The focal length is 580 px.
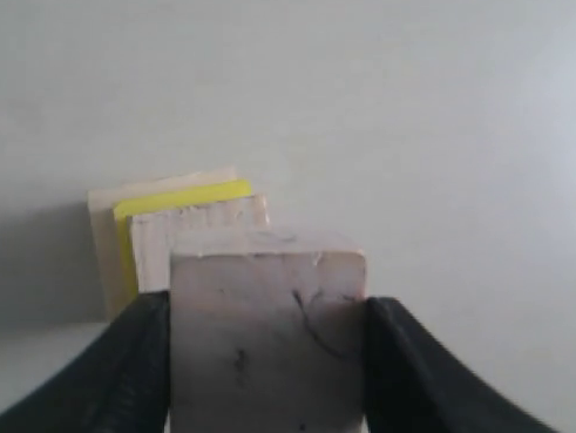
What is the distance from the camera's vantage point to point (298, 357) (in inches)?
3.61

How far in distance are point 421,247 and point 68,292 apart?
0.818 ft

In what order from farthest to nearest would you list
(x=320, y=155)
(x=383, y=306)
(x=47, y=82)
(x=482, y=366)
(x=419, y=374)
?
1. (x=482, y=366)
2. (x=320, y=155)
3. (x=47, y=82)
4. (x=383, y=306)
5. (x=419, y=374)

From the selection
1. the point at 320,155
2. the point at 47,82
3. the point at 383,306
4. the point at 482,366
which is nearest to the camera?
the point at 383,306

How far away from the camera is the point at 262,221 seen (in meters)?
0.21

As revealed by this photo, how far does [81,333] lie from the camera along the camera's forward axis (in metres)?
0.37

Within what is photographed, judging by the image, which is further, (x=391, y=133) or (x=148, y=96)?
(x=391, y=133)

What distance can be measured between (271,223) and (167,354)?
0.29 m

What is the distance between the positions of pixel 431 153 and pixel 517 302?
0.13 m

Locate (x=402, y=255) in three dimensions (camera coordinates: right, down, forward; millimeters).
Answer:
(84, 28, 431)

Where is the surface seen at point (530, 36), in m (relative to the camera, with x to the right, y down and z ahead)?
(0.193, -0.143, 0.464)

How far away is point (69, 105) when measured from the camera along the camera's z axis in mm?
369

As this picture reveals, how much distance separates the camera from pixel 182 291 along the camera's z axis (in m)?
0.11

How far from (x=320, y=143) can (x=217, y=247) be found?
1.004 feet

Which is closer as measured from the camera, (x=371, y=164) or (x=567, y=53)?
(x=371, y=164)

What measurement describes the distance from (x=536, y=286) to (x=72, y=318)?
0.34 meters

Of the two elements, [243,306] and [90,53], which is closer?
[243,306]

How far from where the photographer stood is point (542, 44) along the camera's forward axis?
467 mm

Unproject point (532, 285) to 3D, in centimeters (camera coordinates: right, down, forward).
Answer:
(18.8, 5.3, 46.0)

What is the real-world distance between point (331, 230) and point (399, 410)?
0.32 meters

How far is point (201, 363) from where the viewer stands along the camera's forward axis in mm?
112

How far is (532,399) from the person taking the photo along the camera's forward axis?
457 millimetres

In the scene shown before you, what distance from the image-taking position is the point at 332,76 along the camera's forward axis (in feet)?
1.37
